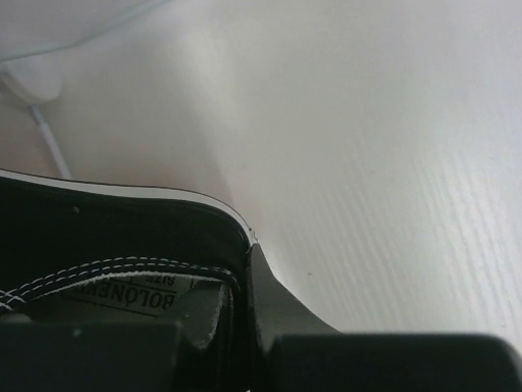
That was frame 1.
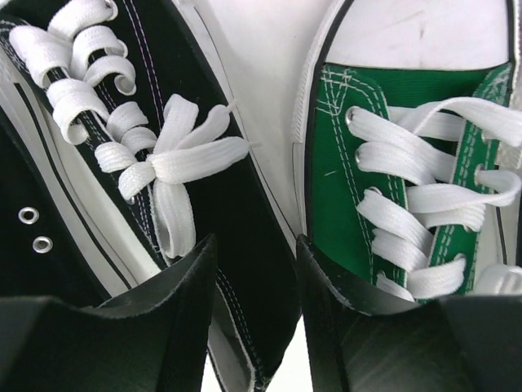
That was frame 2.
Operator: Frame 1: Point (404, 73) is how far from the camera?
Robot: 18.0 centimeters
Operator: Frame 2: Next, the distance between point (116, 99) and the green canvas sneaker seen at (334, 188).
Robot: 9.9 centimeters
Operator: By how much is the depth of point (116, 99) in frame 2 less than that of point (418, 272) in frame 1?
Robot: 7.4 centimeters
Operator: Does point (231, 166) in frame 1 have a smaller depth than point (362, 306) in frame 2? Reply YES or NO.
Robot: NO
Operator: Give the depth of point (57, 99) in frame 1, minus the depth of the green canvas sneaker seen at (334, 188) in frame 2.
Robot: 4.9 centimeters
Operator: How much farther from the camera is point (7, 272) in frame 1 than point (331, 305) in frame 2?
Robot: 7.0 centimeters
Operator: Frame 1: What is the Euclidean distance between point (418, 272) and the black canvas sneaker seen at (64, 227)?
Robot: 16.4 centimeters
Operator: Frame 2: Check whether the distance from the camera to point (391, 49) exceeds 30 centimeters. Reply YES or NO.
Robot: NO
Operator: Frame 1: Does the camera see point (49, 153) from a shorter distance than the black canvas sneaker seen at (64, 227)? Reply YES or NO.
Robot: NO
